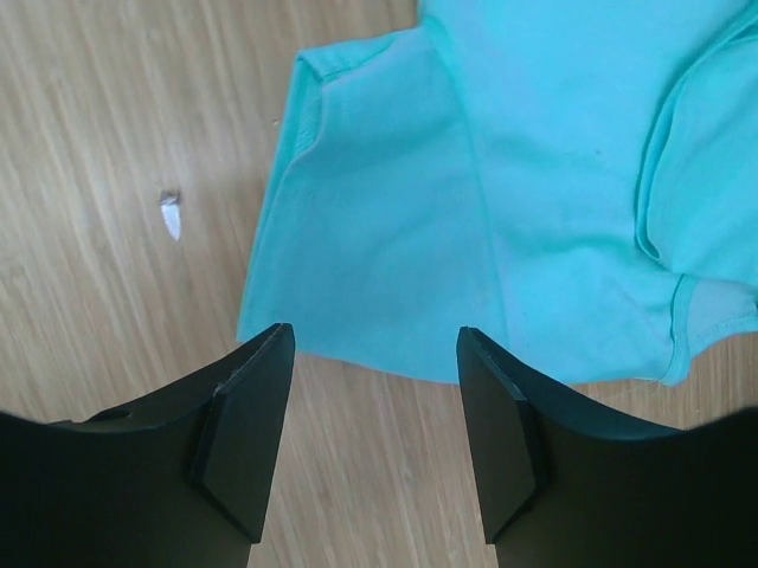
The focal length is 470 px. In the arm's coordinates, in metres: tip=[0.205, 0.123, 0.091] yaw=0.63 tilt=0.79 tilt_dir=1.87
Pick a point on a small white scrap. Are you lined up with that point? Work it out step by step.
Small white scrap: pixel (169, 198)
Spot straight below the gripper: (324, 299)
Error right in the picture ~ -0.066 m
Error up in the picture ~ 0.047 m
Picture right, in the arm's axes = (cos(yaw), sin(yaw)) = (cos(0.63), sin(0.63)) = (0.808, 0.589)
Picture up, in the arm's axes = (-sin(yaw), cos(yaw)) = (-0.589, 0.808)
Move = error right * picture right + error up * picture up = -0.066 * (0.808, 0.589) + 0.047 * (-0.589, 0.808) = (-0.081, -0.001) m
Goal = tip + move = (0.205, 0.123) + (-0.081, -0.001) = (0.124, 0.122) m
Distance to move = sqrt((-0.081)**2 + (-0.001)**2) = 0.081 m
Lined up (within 0.02 m)? 0.081 >= 0.02, so no
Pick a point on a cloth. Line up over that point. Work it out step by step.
Cloth: pixel (464, 153)
Spot straight below the gripper: (324, 299)
Error right in the picture ~ 0.069 m
Error up in the picture ~ 0.071 m
Picture right, in the arm's axes = (cos(yaw), sin(yaw)) = (cos(0.63), sin(0.63)) = (0.808, 0.589)
Picture up, in the arm's axes = (-sin(yaw), cos(yaw)) = (-0.589, 0.808)
Move = error right * picture right + error up * picture up = 0.069 * (0.808, 0.589) + 0.071 * (-0.589, 0.808) = (0.014, 0.098) m
Goal = tip + move = (0.205, 0.123) + (0.014, 0.098) = (0.219, 0.221) m
Distance to move = sqrt(0.014**2 + 0.098**2) = 0.099 m
Lined up before moving (within 0.02 m)? 0.099 >= 0.02, so no
